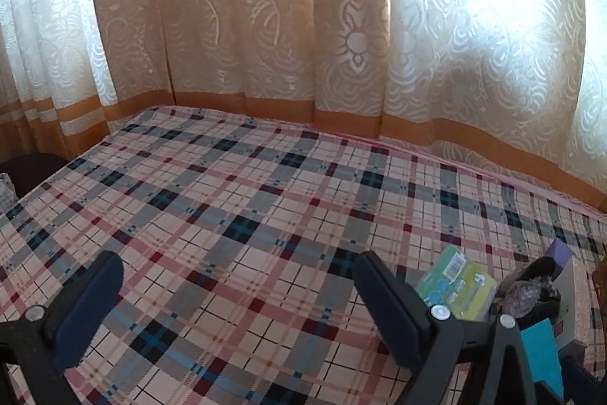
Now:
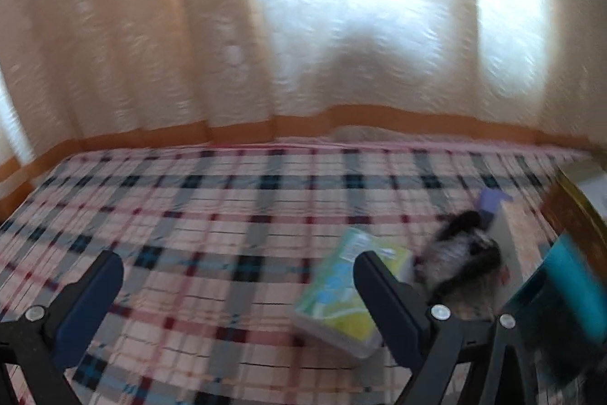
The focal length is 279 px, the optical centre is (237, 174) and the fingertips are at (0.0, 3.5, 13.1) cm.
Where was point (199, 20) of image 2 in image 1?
out of view
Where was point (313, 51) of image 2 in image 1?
[435, 59]
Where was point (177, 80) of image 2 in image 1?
[293, 53]
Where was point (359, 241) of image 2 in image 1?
[458, 260]
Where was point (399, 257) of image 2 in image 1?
[487, 285]
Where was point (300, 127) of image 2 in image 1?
[406, 131]
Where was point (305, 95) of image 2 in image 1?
[418, 100]
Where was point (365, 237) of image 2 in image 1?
[463, 258]
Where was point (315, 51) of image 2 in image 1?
[437, 60]
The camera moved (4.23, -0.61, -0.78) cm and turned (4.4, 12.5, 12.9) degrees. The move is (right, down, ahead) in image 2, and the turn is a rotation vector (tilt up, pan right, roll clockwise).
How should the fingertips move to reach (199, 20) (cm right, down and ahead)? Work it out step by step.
Same point in image 1: out of view, so can't triangulate
Depth by eye ≈ 26.5 cm
Right of the camera ≈ -4.1 cm
Down from the camera ≈ -16.5 cm
From the fingertips = (right, down, depth) − fingertips = (-4.1, -16.5, 26.5) − (0.0, 3.5, 13.1) = (-4.1, -20.0, 13.4) cm
Would the fingertips close on that exact spot? no
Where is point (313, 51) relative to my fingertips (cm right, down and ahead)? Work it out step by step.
Same point in image 1: (435, 59)
Lens distortion: too large to triangulate
Depth by eye ≈ 27.7 cm
Right of the camera ≈ 8.3 cm
Down from the camera ≈ -13.4 cm
From the fingertips = (right, down, depth) − fingertips = (8.3, -13.4, 27.7) − (0.0, 3.5, 13.1) = (8.3, -16.9, 14.6) cm
Would the fingertips close on that exact spot? no
